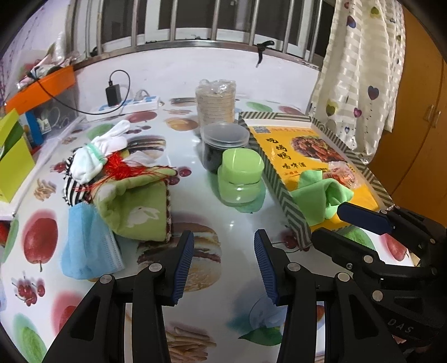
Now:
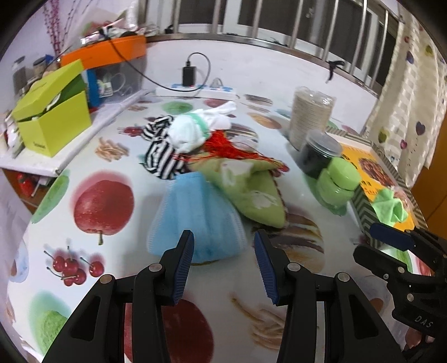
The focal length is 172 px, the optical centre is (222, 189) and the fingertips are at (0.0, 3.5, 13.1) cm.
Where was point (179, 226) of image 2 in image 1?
[69, 251]
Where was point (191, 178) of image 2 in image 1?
[76, 209]
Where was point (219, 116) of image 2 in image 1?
[111, 140]
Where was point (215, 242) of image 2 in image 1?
[92, 263]
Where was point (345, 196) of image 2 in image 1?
[250, 191]
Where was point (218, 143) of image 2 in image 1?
[114, 165]
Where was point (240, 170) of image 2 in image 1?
[104, 195]
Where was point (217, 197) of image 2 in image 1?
[99, 221]
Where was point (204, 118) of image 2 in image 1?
[97, 146]
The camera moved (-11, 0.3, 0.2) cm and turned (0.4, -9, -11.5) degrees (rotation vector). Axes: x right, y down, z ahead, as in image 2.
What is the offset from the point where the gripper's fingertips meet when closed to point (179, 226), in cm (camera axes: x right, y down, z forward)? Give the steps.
Match in image 1: (69, 251)
Lens distortion: too large to triangulate
Estimated depth ~ 13.6 cm
Right of the camera ~ -3.6 cm
Down from the camera ~ 3.0 cm
From the fingertips = (right, down, depth) - fingertips = (-3.6, 3.0, 13.6) - (0.0, 3.5, 13.1) = (-3.6, -0.5, 0.5) cm
Between the fingers? maybe
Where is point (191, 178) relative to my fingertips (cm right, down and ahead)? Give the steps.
Match in image 1: (76, 209)
Lens distortion: too large to triangulate
Estimated depth ~ 16.1 cm
Right of the camera = (x - centre x) * depth / focal length = (191 - 222) * 16.1 / 172 = -2.9 cm
Down from the camera = (y - centre y) * depth / focal length = (178 - 189) * 16.1 / 172 = -1.0 cm
From the fingertips = (right, down, depth) - fingertips = (-2.9, -1.0, 16.1) - (0.0, 3.5, 13.1) = (-2.9, -4.5, 3.0) cm
Between the fingers? no
